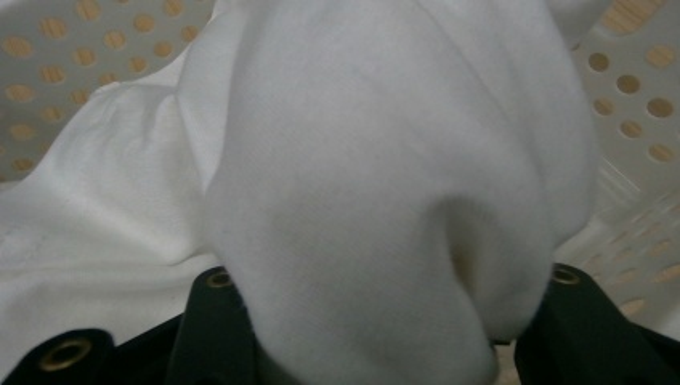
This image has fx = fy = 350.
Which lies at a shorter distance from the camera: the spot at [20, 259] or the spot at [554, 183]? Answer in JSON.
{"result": "spot at [554, 183]"}

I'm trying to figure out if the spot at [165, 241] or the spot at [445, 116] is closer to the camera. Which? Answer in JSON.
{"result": "spot at [445, 116]"}

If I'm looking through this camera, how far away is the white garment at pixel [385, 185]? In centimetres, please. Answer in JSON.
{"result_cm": 5.5}

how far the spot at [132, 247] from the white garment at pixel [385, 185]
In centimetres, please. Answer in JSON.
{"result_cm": 8.2}

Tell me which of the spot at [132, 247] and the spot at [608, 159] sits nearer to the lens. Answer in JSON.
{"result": "spot at [132, 247]"}

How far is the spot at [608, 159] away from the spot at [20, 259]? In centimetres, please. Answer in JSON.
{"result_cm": 23.1}

